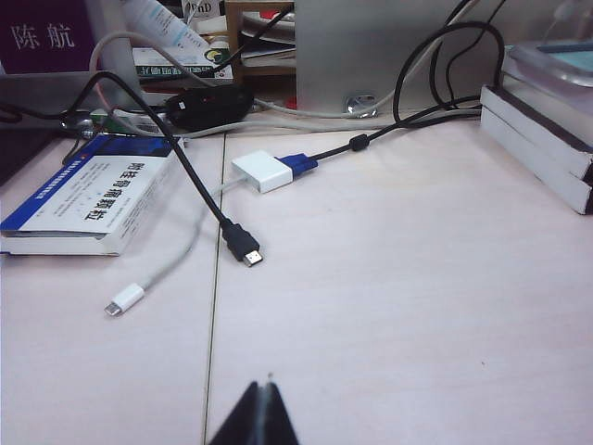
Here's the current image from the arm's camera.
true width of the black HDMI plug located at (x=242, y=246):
2.1 centimetres
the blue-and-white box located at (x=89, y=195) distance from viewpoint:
37.6 centimetres
